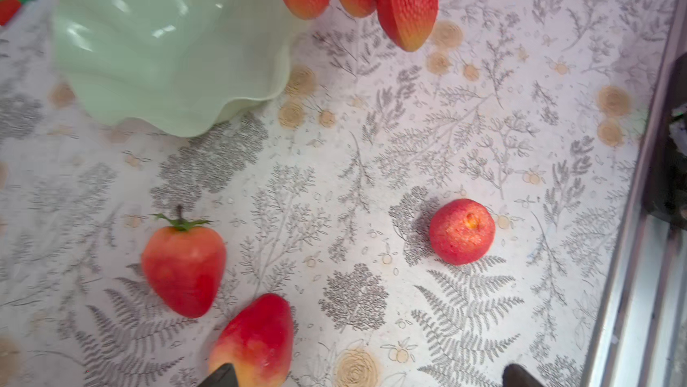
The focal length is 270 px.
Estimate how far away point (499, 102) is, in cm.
30.1
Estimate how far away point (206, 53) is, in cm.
29.9
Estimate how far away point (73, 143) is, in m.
0.282
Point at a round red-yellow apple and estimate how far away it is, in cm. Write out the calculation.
Location: (463, 223)
Edge pixels: (434, 249), (489, 214)
Apparent span = sqrt((489 - 434)^2 + (249 - 214)^2) = 65 px
Real span: about 5.3 cm
Depth = focal length * real span / apparent span = 270 * 5.3 / 65 = 22.0 cm
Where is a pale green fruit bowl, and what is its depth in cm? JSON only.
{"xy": [174, 40], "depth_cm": 29.3}
